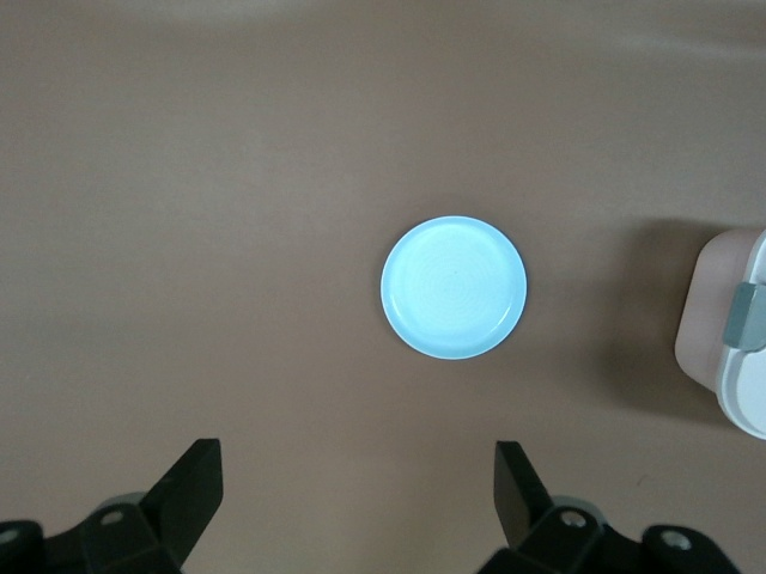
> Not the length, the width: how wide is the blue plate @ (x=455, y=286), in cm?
18.9cm
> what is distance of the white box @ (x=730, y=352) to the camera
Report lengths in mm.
456mm
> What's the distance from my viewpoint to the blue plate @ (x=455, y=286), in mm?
611mm
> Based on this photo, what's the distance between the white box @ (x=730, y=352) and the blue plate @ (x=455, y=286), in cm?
30.3cm
